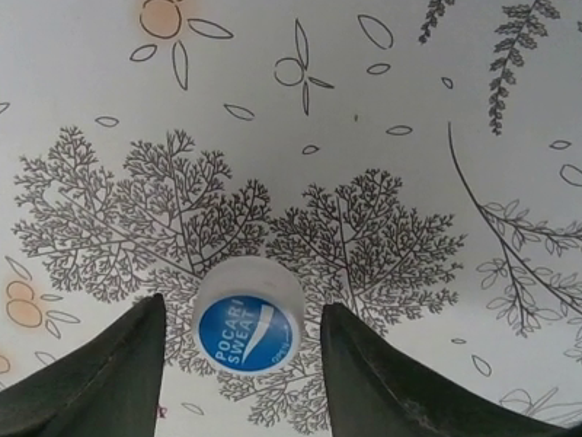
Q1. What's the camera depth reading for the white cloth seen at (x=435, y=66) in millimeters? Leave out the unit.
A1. 132

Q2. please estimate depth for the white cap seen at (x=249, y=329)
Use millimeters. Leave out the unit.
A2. 131

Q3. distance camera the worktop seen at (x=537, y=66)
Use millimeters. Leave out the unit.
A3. 132

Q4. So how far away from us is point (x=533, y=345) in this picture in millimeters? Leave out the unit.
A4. 164

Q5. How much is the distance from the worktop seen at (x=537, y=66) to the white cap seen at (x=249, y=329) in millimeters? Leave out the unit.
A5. 87

